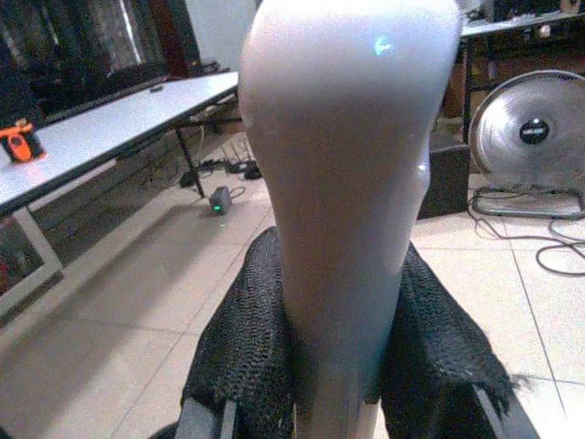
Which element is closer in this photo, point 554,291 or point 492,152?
point 554,291

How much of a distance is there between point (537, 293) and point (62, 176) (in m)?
1.243

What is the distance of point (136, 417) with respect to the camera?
38.10 inches

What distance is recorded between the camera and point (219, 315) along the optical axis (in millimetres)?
71

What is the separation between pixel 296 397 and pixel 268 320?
15mm

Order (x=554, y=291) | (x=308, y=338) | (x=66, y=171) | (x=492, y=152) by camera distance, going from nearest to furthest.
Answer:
(x=308, y=338) → (x=66, y=171) → (x=554, y=291) → (x=492, y=152)

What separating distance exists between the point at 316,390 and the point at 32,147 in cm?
107.5

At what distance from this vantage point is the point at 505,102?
1.336 metres

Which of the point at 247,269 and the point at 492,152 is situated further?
the point at 492,152

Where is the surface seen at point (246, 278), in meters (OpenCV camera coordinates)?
(-0.010, 0.011, 0.073)

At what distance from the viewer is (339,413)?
72 millimetres

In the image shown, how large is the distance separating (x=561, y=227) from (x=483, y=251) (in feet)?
0.977

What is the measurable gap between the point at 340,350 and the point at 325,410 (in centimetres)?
1.5

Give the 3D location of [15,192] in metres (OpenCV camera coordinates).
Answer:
(-0.523, -0.052, 0.689)

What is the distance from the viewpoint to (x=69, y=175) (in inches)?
30.72

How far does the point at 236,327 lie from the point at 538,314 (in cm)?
117.5

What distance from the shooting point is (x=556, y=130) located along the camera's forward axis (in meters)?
1.275

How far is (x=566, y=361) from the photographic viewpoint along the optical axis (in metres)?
0.890

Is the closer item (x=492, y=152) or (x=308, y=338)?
(x=308, y=338)

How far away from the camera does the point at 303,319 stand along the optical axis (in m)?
0.062

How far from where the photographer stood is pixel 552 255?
3.861 ft

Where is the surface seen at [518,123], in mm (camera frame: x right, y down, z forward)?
(782, -341, 1314)

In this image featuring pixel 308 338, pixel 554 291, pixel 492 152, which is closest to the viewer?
pixel 308 338
